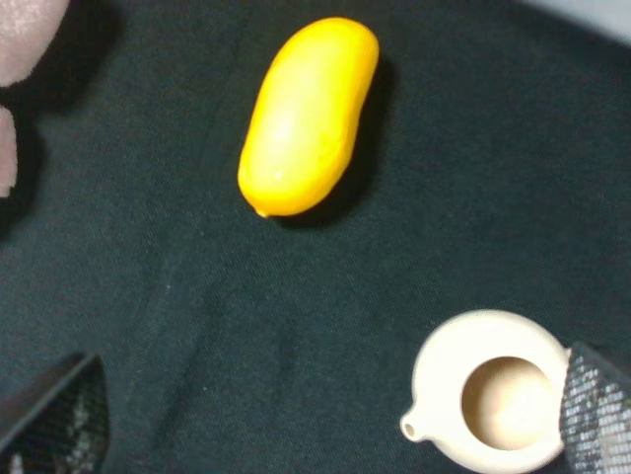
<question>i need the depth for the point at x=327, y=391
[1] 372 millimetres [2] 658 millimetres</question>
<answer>1</answer>
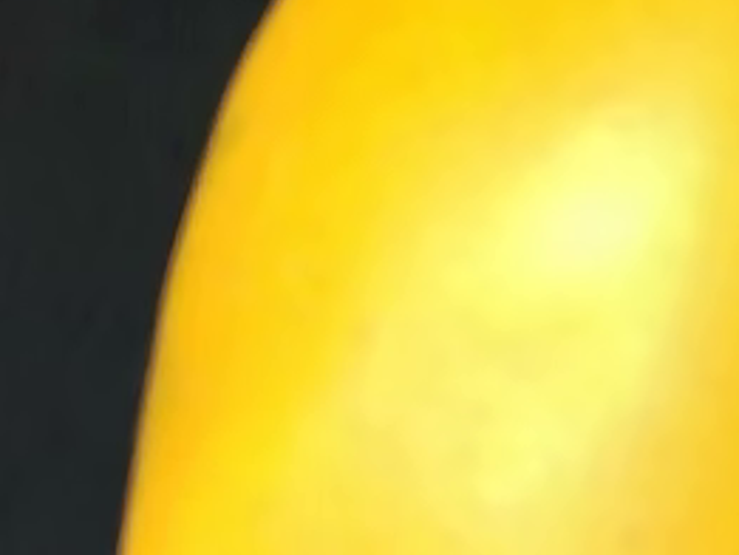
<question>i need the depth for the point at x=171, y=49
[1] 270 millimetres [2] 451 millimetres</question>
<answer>1</answer>
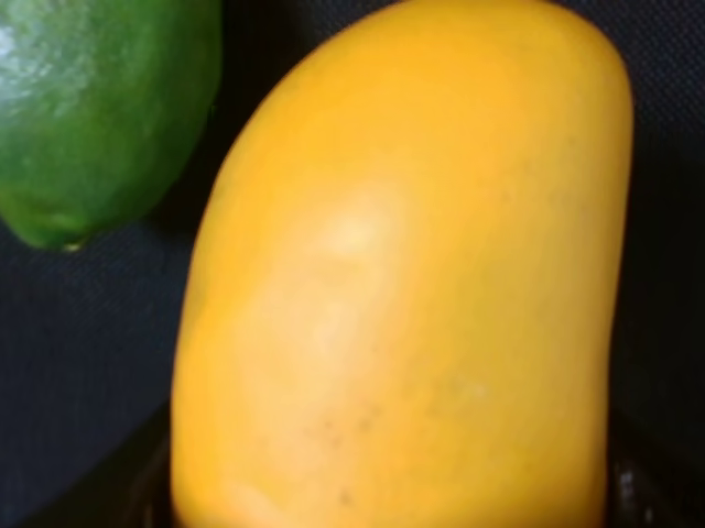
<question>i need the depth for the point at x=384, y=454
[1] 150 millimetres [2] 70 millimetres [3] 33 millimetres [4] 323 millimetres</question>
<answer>2</answer>
